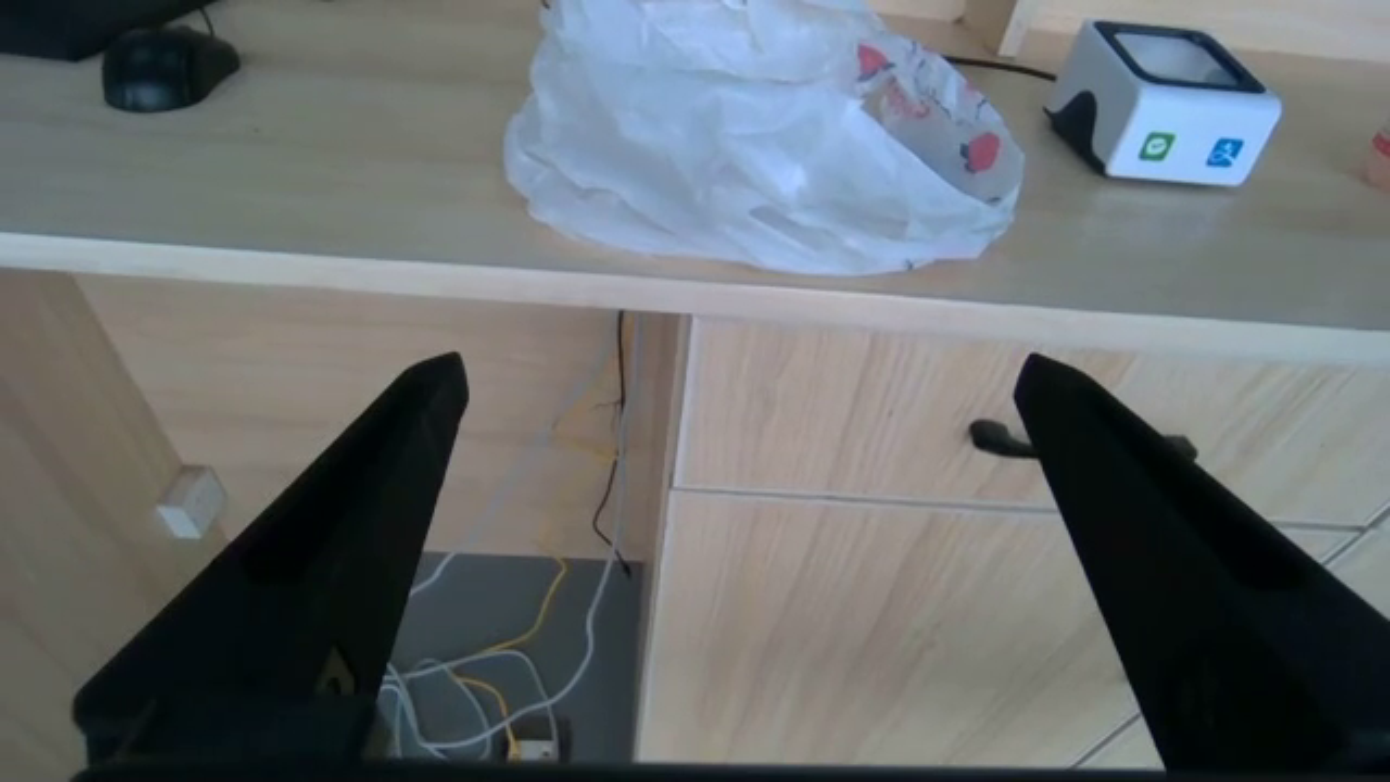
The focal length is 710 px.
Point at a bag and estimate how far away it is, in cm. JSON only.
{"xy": [746, 131], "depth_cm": 26.1}
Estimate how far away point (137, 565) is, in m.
1.033
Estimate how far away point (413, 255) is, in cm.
32.5
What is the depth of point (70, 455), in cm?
88.8
